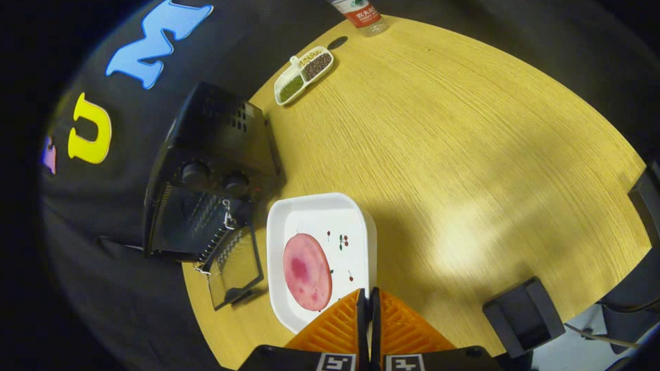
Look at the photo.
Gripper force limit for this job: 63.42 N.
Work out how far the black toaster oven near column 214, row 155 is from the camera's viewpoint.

0.249m

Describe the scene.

A wood-grain table holds a small black oven with its door open, a white tray with a round pink item on it, and a small divided white dish. Colourful letters hang on a dark backdrop behind the table. Orange gripper fingers reach in from the bottom of the view.

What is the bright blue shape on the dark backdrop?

A letter M

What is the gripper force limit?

The gripper force limit is 63.42 N.

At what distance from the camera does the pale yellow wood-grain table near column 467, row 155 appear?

0.161m

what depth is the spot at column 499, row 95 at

0.155m

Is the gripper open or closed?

Closed, or nearly so

